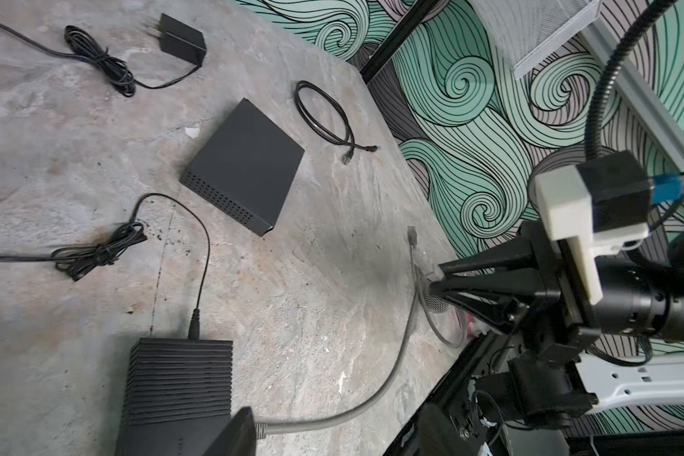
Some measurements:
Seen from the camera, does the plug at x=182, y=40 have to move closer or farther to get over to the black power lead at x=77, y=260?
closer

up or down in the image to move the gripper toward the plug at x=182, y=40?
up

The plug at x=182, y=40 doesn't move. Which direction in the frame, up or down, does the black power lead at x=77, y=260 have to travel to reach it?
up

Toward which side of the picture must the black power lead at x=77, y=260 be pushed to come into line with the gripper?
right

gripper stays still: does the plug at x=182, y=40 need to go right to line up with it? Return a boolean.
true

